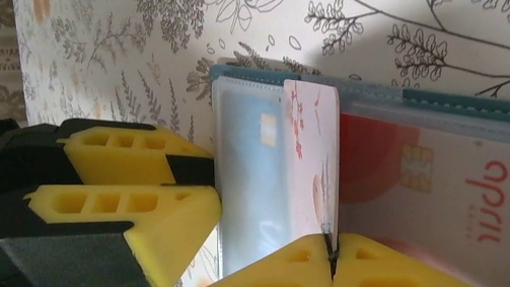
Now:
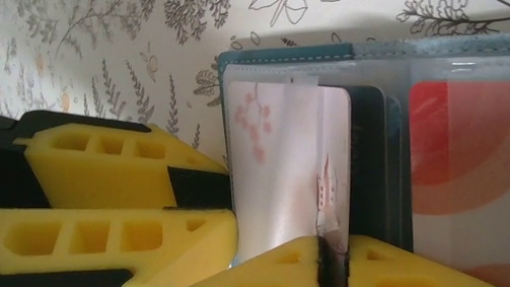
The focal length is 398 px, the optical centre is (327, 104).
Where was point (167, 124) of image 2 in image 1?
[171, 118]
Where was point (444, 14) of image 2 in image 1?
[331, 15]
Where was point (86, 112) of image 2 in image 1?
[113, 116]
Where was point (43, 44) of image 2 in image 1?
[76, 63]
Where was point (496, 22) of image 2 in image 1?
[360, 18]
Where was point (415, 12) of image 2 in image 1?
[314, 15]
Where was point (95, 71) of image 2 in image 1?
[117, 81]
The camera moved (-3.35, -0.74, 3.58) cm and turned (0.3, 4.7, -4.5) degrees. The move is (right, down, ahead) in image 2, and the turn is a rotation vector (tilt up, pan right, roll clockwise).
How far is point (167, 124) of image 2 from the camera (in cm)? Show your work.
In image 1: (171, 118)
Lens distortion: small
Without the rotation = (171, 118) rotated by (-0.3, -4.7, 4.5) degrees = (131, 107)
Shift in x = 131 - 167 = -36 px
Pixels from centre = 131 - 327 = -196 px
Depth = (focal length * move right - pixels from centre * move ahead) / shift = (398 * (-3.35) - (-196) * 3.58) / (-36) = (-1333.3 - (-701.68)) / (-36) = -631.62 / (-36) = 17.5 cm
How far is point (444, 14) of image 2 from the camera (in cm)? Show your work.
In image 1: (331, 15)
Lens distortion: small
Without the rotation = (331, 15) rotated by (-0.3, -4.7, 4.5) degrees = (305, 16)
Shift in x = 305 - 444 = -139 px
Pixels from centre = 305 - 327 = -22 px
Depth = (focal length * move right - pixels from centre * move ahead) / shift = (398 * (-3.35) - (-22) * 3.58) / (-139) = (-1333.3 - (-78.76)) / (-139) = -1254.54 / (-139) = 9.0 cm
